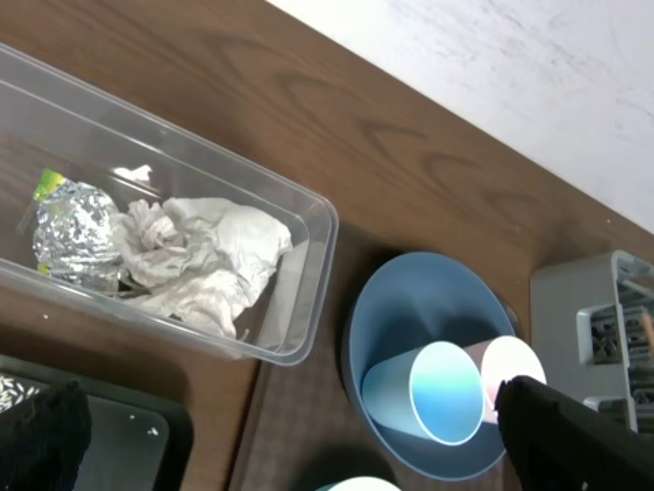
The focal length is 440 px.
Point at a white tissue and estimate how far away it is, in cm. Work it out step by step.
Pixel: (200, 246)
Opposite edges: (112, 229), (266, 282)
Span in the image = √((266 − 112)² + (282 − 229)²) = 163 px
Real span ≈ 13.4 cm
Distance = focal length × real span ÷ span in the image = 440 × 13.4 ÷ 163 = 36.2 cm
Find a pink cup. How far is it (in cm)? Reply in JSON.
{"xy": [503, 356], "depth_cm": 38.6}
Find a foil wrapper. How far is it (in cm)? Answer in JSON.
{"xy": [76, 253], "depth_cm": 32.5}
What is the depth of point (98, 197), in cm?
31.8
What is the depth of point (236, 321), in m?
0.384
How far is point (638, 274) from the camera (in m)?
0.509
